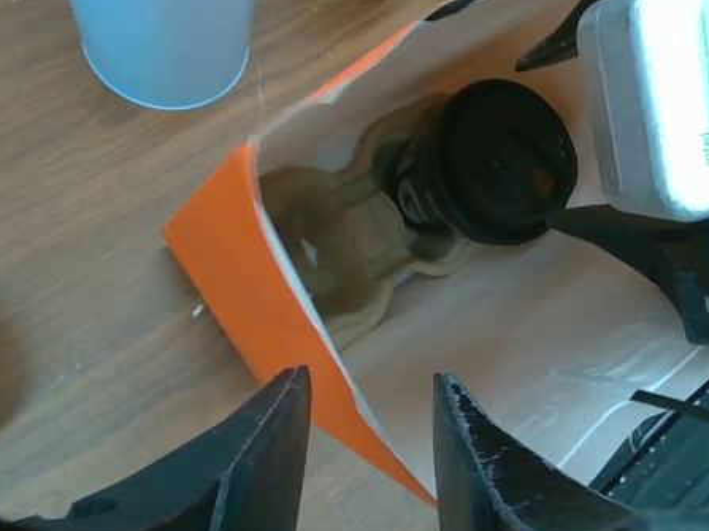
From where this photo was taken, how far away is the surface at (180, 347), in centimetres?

about 38.5 centimetres

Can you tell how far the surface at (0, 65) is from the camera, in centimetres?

about 40.2 centimetres

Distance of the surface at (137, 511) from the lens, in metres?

about 0.070 metres

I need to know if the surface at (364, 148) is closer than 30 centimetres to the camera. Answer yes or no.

no

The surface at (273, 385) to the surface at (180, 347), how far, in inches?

about 10.7 inches

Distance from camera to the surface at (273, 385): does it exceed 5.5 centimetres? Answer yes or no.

yes

